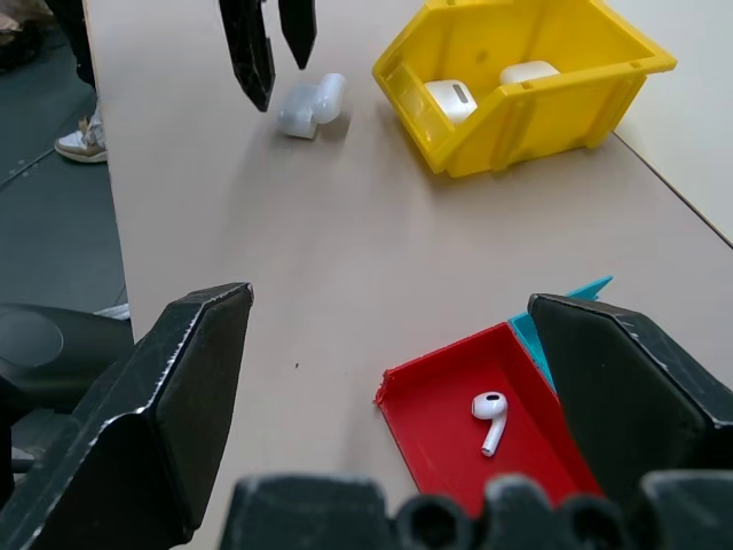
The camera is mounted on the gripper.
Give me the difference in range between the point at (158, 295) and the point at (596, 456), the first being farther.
0.182 m.
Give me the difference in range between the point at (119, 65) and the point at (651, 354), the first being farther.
0.315 m.
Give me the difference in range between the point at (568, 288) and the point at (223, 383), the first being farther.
0.194 m.
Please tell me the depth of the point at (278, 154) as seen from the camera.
0.329 m.
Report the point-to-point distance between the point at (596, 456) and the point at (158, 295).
0.241 m.
